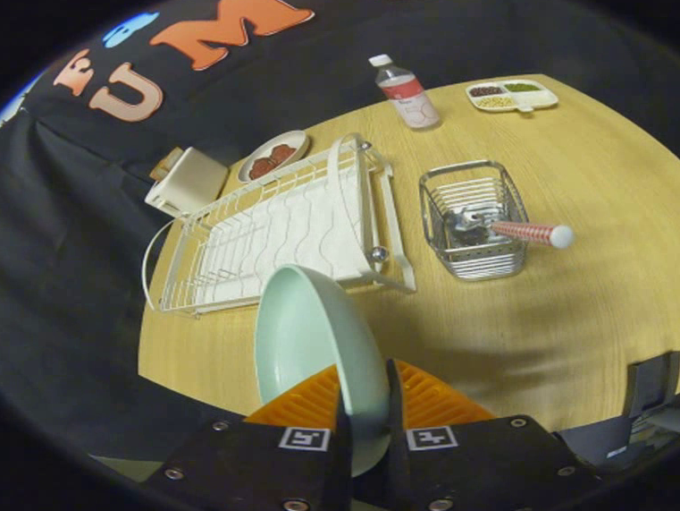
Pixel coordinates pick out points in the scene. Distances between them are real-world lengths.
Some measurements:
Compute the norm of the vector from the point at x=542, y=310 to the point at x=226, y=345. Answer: around 48.9 centimetres
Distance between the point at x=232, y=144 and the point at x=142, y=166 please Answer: around 37.2 centimetres
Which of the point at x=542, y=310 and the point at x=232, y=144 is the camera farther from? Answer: the point at x=232, y=144
